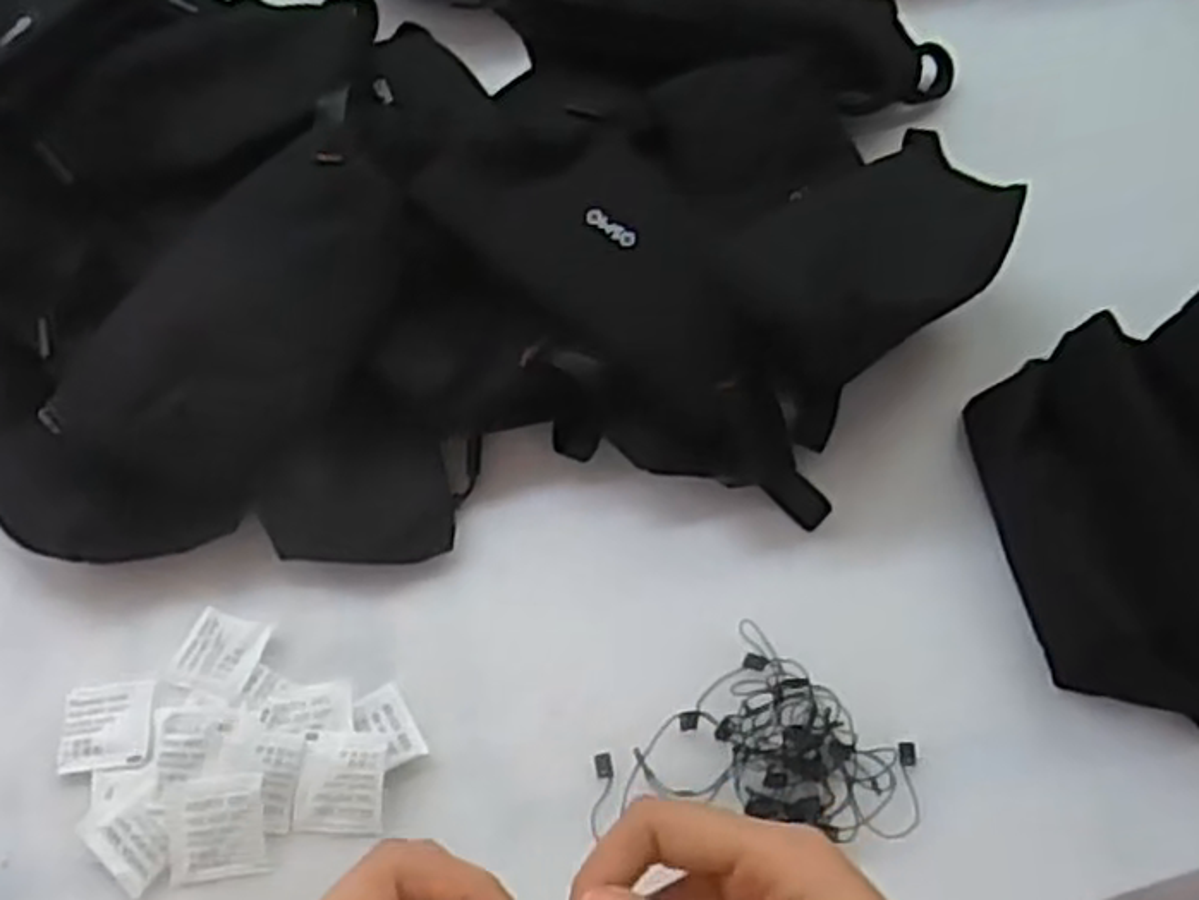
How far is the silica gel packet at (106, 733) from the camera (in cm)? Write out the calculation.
Edges: (61, 727), (151, 727)
Actual span ≈ 4.0 cm
Span in pixels = 151 - 61 = 90 px
Focal length ≈ 1140 px
Depth = focal length × actual span / span in pixels = 1140 × 4.0 / 90 = 50.7 cm
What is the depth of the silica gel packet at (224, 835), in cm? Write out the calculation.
Edges: (216, 773), (216, 881)
Actual span ≈ 4.5 cm
Span in pixels = 881 - 773 = 108 px
Depth = focal length × actual span / span in pixels = 1140 × 4.5 / 108 = 47.5 cm
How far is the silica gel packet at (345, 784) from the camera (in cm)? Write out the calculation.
Edges: (339, 732), (339, 835)
Actual span ≈ 4.4 cm
Span in pixels = 835 - 732 = 103 px
Depth = focal length × actual span / span in pixels = 1140 × 4.4 / 103 = 48.7 cm
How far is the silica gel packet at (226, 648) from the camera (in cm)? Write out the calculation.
Edges: (236, 616), (203, 695)
Actual span ≈ 4.0 cm
Span in pixels = √((236 - 203)² + (695 - 616)²) = 86 px
Depth = focal length × actual span / span in pixels = 1140 × 4.0 / 86 = 53.0 cm
